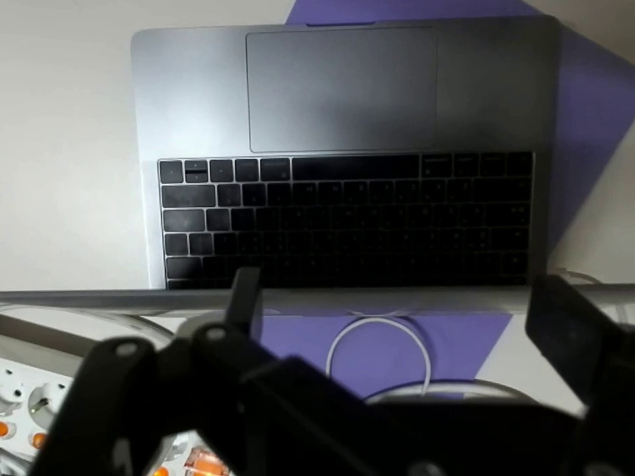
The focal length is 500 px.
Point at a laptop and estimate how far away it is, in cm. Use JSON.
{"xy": [346, 141], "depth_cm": 36.8}
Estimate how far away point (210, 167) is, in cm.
37.6
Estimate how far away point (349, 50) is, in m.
0.359
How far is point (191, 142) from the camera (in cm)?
37.4
